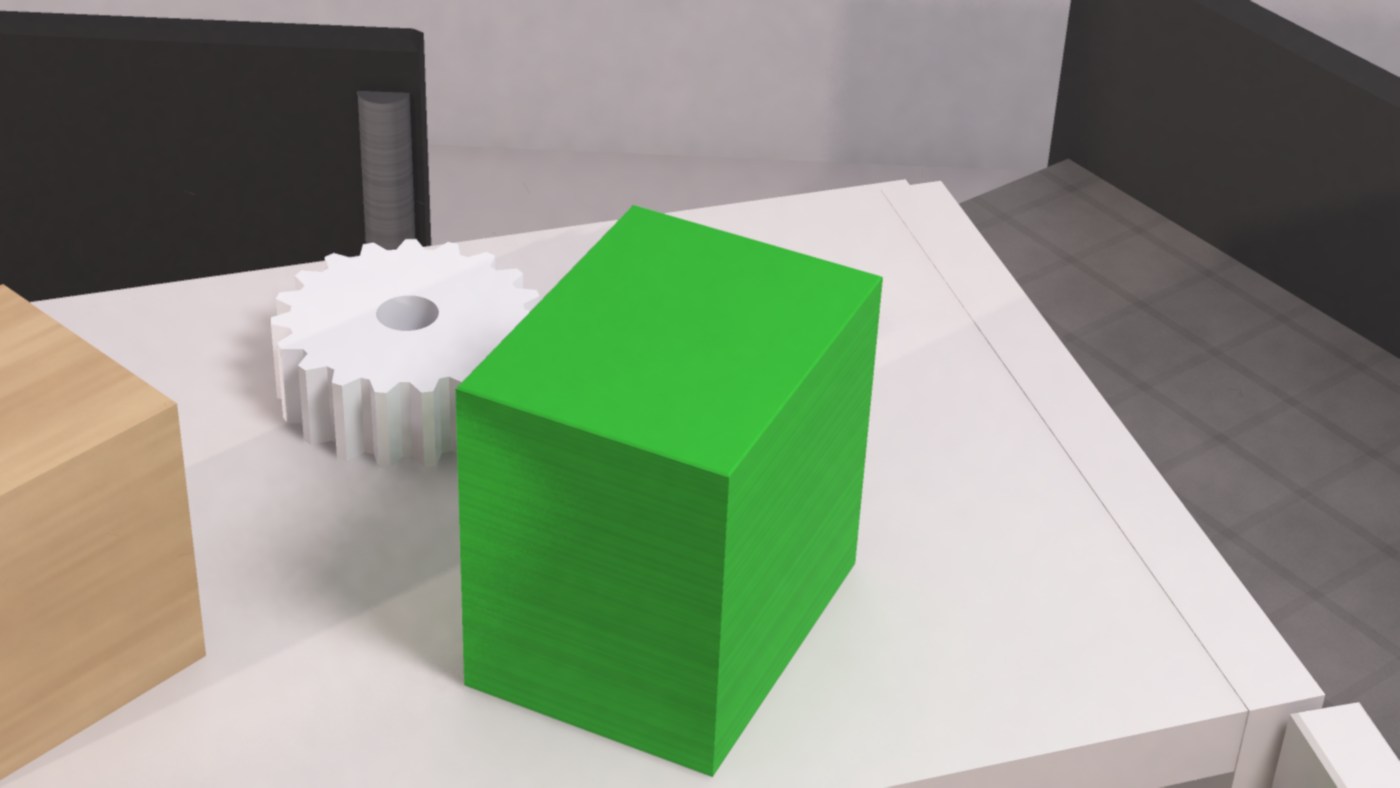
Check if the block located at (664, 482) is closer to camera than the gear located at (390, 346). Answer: Yes
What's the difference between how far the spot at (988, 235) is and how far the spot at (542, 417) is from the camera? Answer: 66.0 cm
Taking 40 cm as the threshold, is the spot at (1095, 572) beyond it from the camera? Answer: Yes
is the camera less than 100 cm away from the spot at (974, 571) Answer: Yes
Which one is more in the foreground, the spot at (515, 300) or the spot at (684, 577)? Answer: The spot at (684, 577)
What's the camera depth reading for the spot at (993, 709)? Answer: 44.2 cm
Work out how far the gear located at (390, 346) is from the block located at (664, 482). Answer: 11.9 cm
